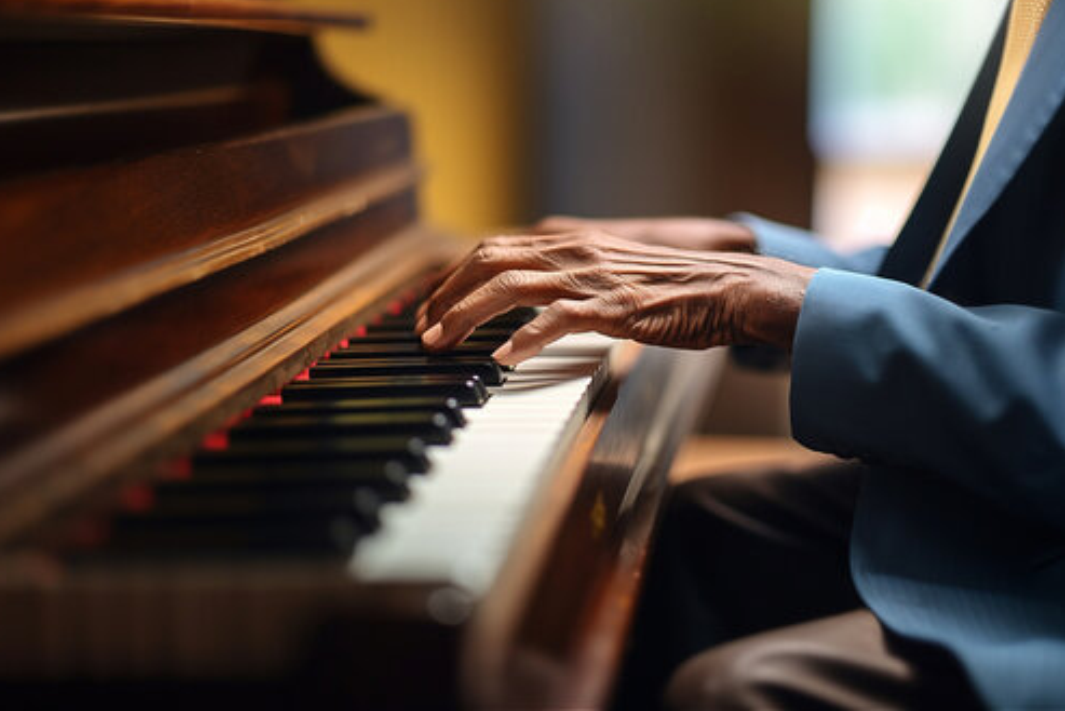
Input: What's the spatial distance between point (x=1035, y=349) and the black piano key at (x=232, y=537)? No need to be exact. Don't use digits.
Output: twelve inches
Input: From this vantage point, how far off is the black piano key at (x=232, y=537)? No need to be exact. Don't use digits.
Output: twenty-one inches
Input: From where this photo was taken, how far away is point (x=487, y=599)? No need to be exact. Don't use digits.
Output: twenty inches
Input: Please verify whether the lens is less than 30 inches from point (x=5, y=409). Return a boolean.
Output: true
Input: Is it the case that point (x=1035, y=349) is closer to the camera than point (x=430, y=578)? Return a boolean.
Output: false
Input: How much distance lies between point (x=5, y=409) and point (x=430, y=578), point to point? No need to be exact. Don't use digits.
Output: six inches
